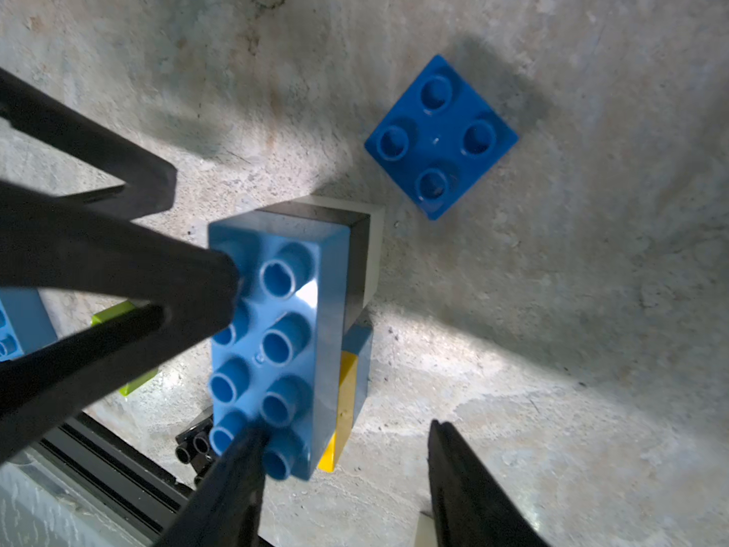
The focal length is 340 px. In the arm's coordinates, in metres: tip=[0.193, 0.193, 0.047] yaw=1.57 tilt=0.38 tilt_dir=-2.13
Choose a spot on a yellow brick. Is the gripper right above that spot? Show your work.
Yellow brick: at (349, 376)
Spot straight below the gripper: (377, 356)
Error right in the picture ≈ -0.005 m
Error up in the picture ≈ 0.003 m
Picture right, in the arm's axes = (cos(yaw), sin(yaw)) = (cos(1.57), sin(1.57)) = (0.001, 1.000)
Picture up, in the arm's axes = (-sin(yaw), cos(yaw)) = (-1.000, 0.001)
Move = error right * picture right + error up * picture up = -0.005 * (0.001, 1.000) + 0.003 * (-1.000, 0.001) = (-0.003, -0.005) m
Target = tip + move = (0.193, 0.193) + (-0.003, -0.005) = (0.190, 0.188) m
Length of the move = sqrt((-0.003)^2 + (-0.005)^2) = 0.006 m
Lined up (within 0.02 m)? 0.006 < 0.02, so yes
